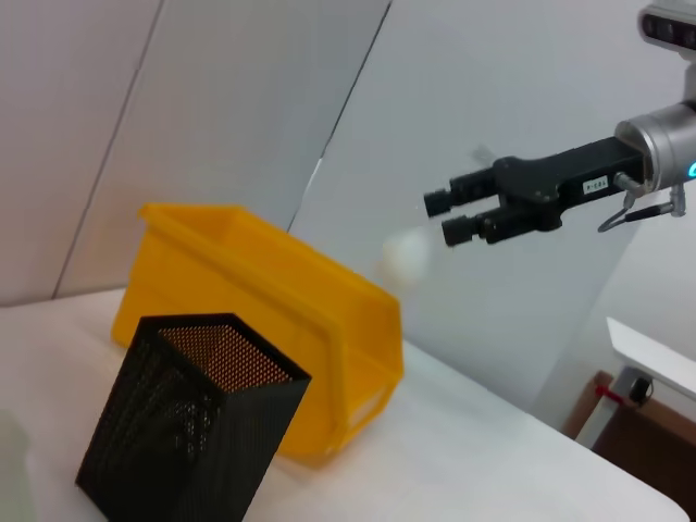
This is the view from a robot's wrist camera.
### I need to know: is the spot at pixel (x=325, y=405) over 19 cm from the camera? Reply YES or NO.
YES

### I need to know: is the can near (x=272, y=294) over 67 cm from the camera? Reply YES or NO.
NO

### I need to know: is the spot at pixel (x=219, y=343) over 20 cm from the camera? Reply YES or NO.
YES

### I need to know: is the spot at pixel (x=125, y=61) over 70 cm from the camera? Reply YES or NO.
NO

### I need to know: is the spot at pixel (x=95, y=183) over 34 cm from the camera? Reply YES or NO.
YES

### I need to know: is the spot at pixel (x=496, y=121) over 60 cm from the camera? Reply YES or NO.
YES

